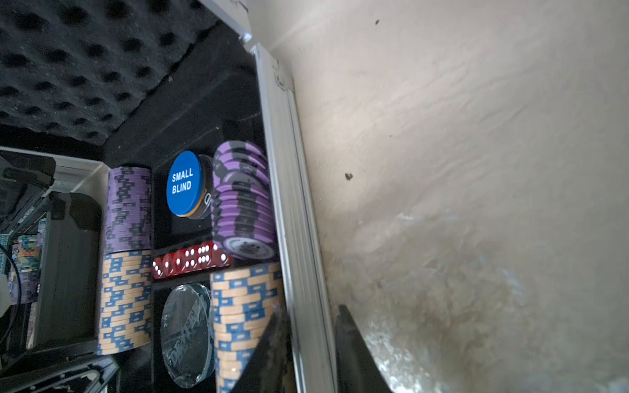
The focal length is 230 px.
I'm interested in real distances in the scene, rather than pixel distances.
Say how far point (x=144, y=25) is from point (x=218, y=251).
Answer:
Roughly 5.2 inches.
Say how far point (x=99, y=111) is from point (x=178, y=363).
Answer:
Roughly 7.6 inches.
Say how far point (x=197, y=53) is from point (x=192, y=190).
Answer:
Roughly 3.5 inches.
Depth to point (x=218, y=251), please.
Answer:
Roughly 6.1 inches.
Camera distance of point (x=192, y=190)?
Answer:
Roughly 6.9 inches.
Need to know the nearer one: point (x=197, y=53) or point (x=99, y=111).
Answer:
Point (x=197, y=53).
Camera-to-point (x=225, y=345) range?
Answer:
Roughly 4.3 inches.
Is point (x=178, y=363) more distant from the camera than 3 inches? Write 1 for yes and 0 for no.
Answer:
1
